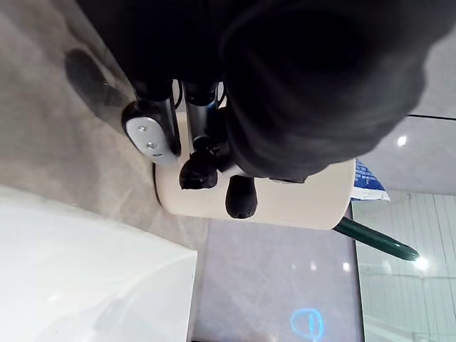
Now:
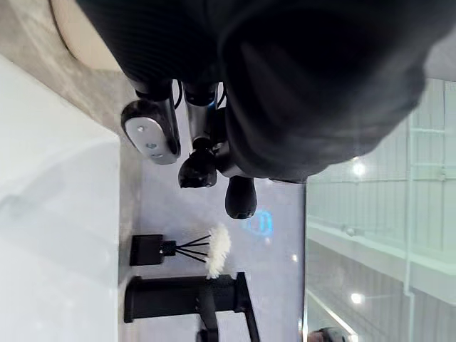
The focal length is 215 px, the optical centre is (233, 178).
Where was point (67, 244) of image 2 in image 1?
out of view
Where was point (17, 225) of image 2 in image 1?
[119, 330]
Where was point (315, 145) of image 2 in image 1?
on the gripper
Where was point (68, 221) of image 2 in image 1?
[154, 329]
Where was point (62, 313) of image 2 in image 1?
out of view
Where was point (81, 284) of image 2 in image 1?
out of view
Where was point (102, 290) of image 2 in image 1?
out of view
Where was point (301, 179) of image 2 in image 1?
on the gripper
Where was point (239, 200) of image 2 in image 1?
on the gripper
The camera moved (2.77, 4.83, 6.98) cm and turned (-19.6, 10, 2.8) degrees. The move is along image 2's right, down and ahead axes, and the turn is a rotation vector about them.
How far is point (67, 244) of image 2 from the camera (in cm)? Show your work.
Match in image 1: out of view, so can't triangulate
Depth by eye ≈ 21.1 cm
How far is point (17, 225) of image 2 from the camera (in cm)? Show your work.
Match in image 1: (119, 330)
Lens distortion: small
Corrected for the turn = (119, 330) rotated by (19.6, -10, -2.8) degrees = (96, 253)
Shift in x = 96 - 17 = 79 px
Pixels from centre = 96 - 233 = -137 px
Depth = (focal length × move right - pixels from centre × move ahead) / shift = (215 × 2.77 - (-137) × 6.98) / 79 = (595.55 - (-956.26)) / 79 = 1551.81 / 79 = 19.6 cm
